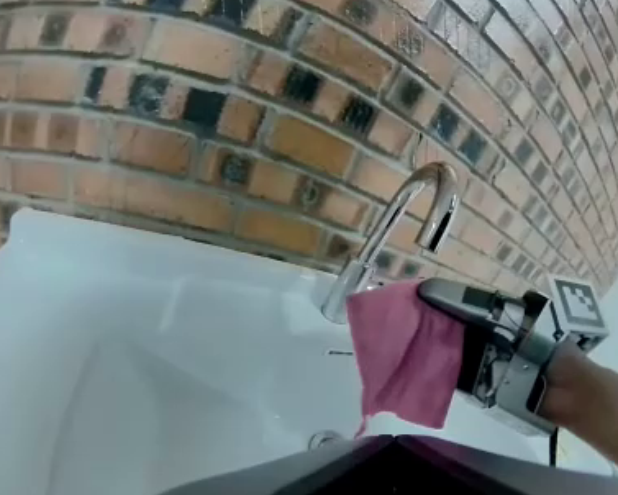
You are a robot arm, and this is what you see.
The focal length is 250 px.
Q1. is pixel (176, 456) further away than 37 centimetres from cam
(a) Yes
(b) No
A1. b

Q2. Give me the depth of pixel (266, 154).
(a) 126.0 centimetres
(b) 65.0 centimetres
(c) 33.6 centimetres
A2. c

Q3. Pixel (289, 94) is it farther from camera than pixel (379, 184)?
(a) Yes
(b) No
A3. b

Q4. Tell me how far into the scene pixel (546, 236) sits, measured from the camera.
(a) 22.1 centimetres
(b) 44.6 centimetres
A4. b

Q5. How far is pixel (500, 335) from me, looking through this camera?
(a) 16.3 centimetres
(b) 35.3 centimetres
(c) 3.5 centimetres
(d) 7.5 centimetres
A5. a

Q6. How far does the camera sit from pixel (589, 184)?
(a) 22.5 centimetres
(b) 38.9 centimetres
A6. b

